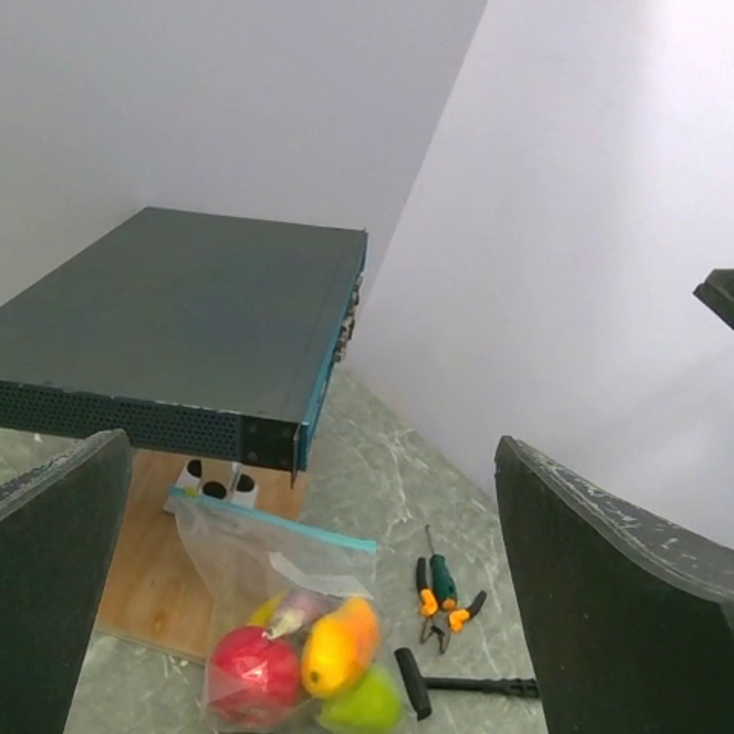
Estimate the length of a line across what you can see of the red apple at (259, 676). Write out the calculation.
Physical span: about 7.5 cm
Endpoints: (207, 676), (300, 676)
Apparent span = 300 - 207 = 93 px
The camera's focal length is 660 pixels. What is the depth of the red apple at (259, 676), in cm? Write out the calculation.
Depth = focal length * physical span / apparent span = 660 * 7.5 / 93 = 53.2 cm
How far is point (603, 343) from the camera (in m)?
0.917
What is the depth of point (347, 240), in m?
0.785
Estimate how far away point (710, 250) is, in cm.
80.7
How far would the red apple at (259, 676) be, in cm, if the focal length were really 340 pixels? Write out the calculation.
Depth = focal length * physical span / apparent span = 340 * 7.5 / 93 = 27.4 cm
